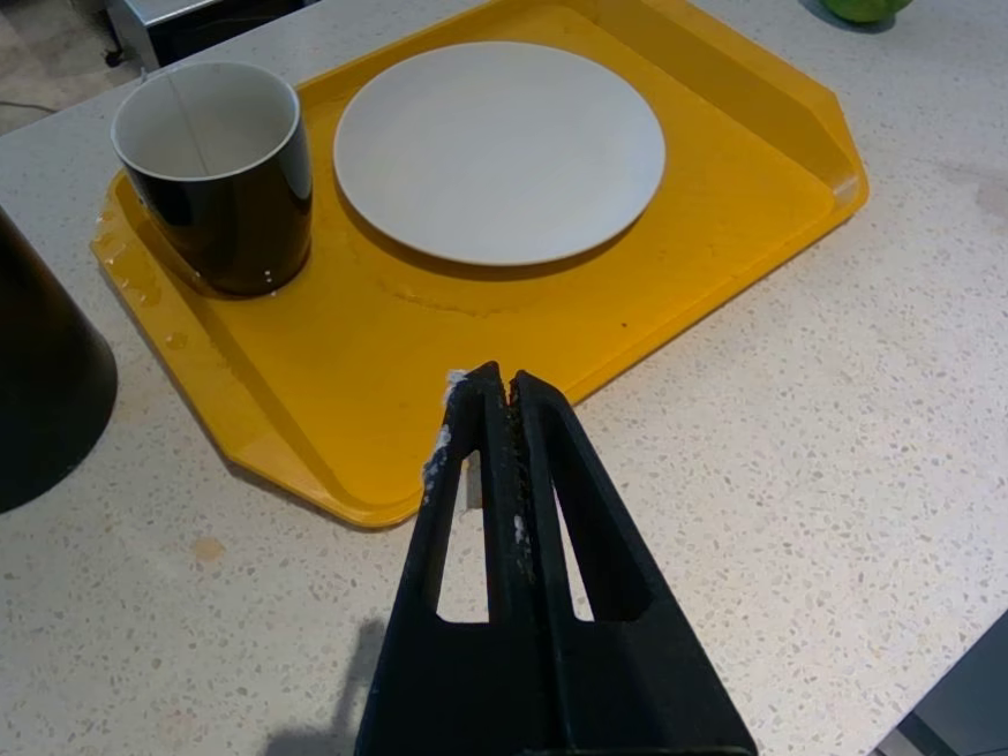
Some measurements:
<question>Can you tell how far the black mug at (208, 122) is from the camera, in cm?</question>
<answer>Its depth is about 40.0 centimetres.</answer>
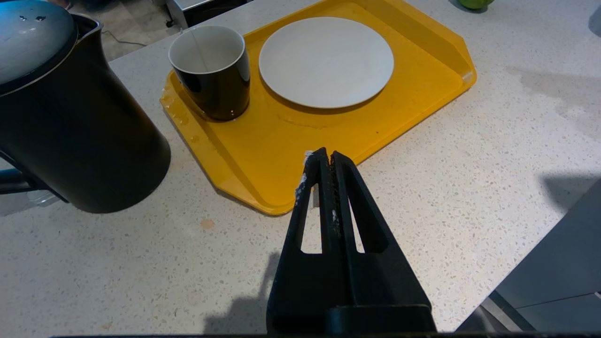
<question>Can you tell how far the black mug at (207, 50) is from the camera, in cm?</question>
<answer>Its depth is about 40.0 centimetres.</answer>
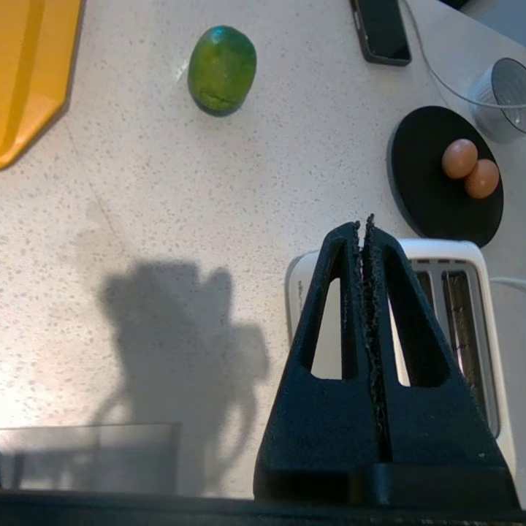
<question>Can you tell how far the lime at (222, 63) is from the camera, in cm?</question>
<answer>Its depth is about 42.6 centimetres.</answer>
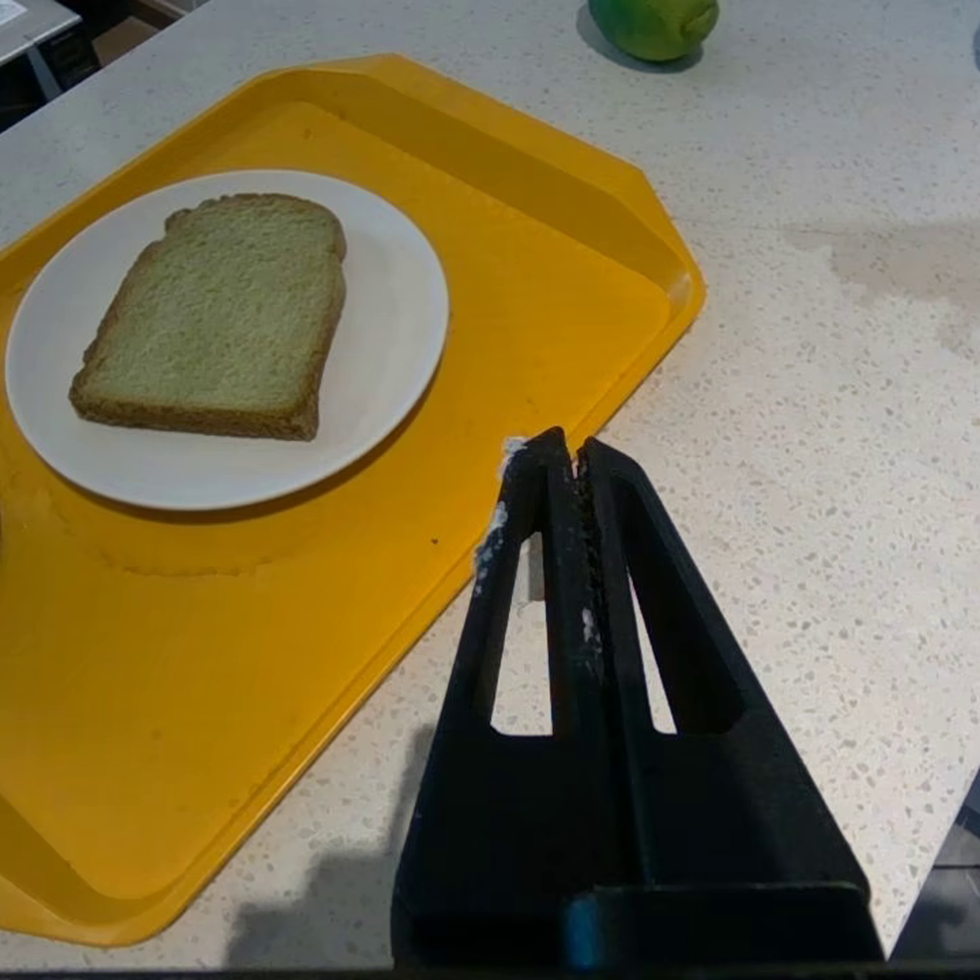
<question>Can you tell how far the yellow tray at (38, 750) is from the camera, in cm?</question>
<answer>Its depth is about 32.7 centimetres.</answer>
